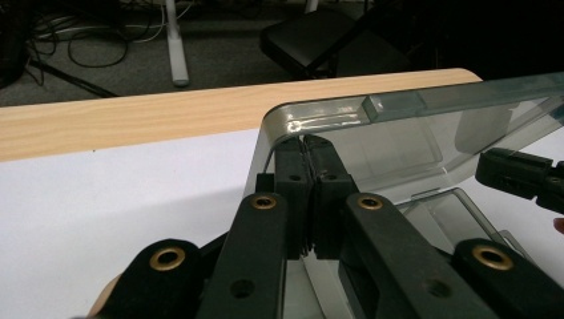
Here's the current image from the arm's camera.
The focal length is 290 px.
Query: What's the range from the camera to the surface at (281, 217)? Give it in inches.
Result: 2.7 in from the camera.
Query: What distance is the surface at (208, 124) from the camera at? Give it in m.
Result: About 0.337 m from the camera.
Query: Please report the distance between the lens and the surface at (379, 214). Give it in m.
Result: Roughly 0.070 m from the viewpoint.
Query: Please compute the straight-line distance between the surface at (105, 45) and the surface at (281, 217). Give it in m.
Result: My estimate is 1.698 m.
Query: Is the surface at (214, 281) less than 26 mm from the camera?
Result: No
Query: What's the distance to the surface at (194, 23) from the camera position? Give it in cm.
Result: Somewhere near 167.5 cm.
